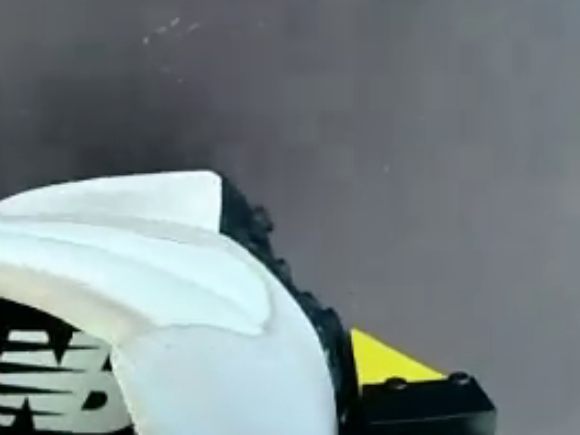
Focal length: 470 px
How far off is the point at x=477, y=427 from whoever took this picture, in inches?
The point at x=477, y=427 sits about 3.1 inches away.
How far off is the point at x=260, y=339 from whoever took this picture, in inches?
The point at x=260, y=339 sits about 3.3 inches away.
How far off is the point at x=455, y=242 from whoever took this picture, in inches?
The point at x=455, y=242 sits about 8.2 inches away.
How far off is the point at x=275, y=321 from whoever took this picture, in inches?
The point at x=275, y=321 sits about 3.5 inches away.
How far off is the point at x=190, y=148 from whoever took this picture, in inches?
The point at x=190, y=148 sits about 7.2 inches away.
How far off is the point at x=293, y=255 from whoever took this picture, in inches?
The point at x=293, y=255 sits about 7.8 inches away.
